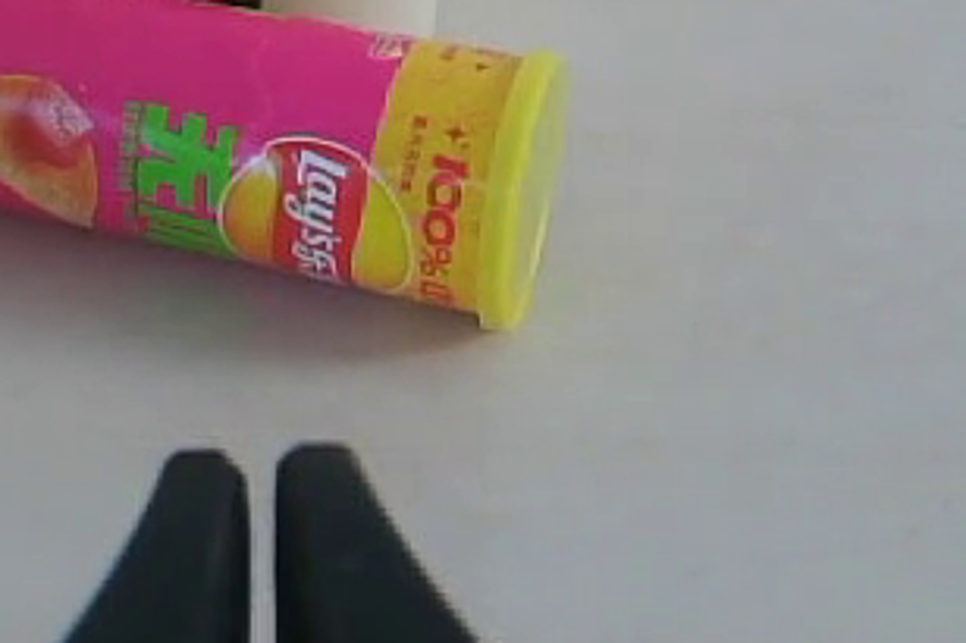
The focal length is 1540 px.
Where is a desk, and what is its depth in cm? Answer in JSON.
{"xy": [904, 399], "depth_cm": 37.8}
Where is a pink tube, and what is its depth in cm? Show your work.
Location: (155, 127)
Edges: (139, 237), (176, 4)
Size in pixels = √((176 - 139)² + (237 - 4)²) = 236 px
Physical size ≈ 6.1 cm
Depth = focal length · physical size / size in pixels = 1540 · 6.1 / 236 = 39.8 cm
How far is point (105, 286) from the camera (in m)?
0.415
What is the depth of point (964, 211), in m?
0.438
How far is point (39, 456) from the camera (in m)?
0.365
